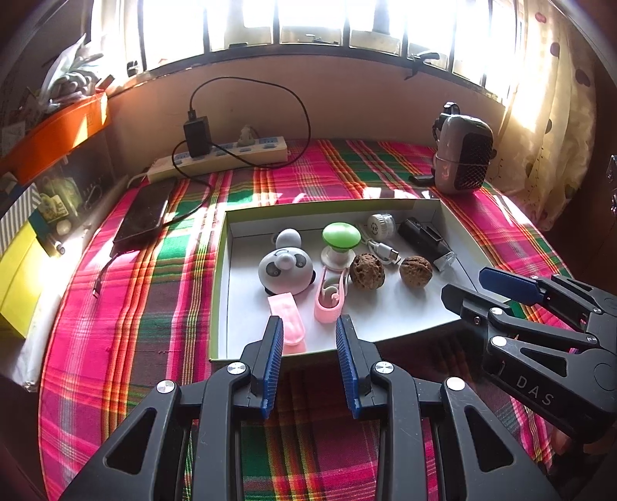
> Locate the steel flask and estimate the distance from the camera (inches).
can't see any steel flask
